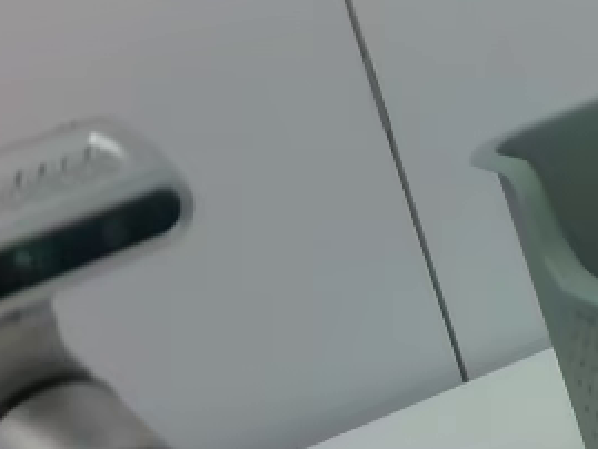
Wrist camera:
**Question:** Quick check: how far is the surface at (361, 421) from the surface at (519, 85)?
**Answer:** Straight line: 24.1 centimeters.

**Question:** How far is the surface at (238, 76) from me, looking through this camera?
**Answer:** The depth is 83.0 centimeters.

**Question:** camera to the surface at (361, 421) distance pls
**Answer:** The surface at (361, 421) sits about 88.1 centimeters away.

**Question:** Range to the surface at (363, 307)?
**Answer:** About 86.7 centimeters from the camera.

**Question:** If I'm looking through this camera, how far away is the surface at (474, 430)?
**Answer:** Looks like 77.9 centimeters.

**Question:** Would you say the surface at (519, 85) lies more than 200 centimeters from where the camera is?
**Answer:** Nope.

